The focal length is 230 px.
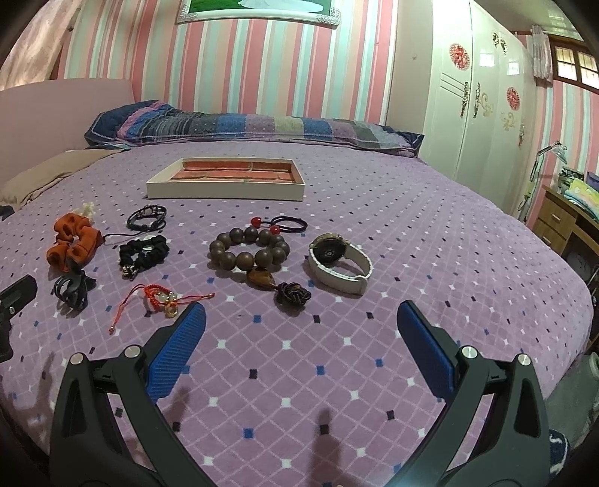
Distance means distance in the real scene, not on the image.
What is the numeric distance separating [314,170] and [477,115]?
62.82 inches

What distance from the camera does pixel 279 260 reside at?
0.831ft

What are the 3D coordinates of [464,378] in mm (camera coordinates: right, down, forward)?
(52, 44, 49)

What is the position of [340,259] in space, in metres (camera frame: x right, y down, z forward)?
(0.053, 0.026, 0.290)

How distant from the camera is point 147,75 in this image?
4.258 feet

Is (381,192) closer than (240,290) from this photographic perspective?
No

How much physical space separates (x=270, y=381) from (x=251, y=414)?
3.1 centimetres

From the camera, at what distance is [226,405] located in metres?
0.130

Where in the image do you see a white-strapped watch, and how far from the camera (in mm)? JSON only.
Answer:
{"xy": [339, 264], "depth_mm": 281}

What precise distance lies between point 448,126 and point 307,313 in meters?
1.720

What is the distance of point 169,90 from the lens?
1.422 m

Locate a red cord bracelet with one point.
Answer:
(161, 298)

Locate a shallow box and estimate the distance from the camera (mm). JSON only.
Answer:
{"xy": [225, 193], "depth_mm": 427}

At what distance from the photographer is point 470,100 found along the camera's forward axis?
3.716ft

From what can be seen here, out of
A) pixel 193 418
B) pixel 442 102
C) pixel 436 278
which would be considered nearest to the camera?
pixel 193 418

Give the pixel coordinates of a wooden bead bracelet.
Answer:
(249, 249)

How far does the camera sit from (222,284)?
226 mm

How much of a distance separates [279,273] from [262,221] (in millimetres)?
109

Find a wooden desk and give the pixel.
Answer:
(562,221)

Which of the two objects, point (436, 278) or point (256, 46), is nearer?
point (436, 278)

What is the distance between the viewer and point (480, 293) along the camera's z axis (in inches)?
9.40

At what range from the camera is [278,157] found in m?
0.810

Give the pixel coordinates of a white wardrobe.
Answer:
(483, 105)
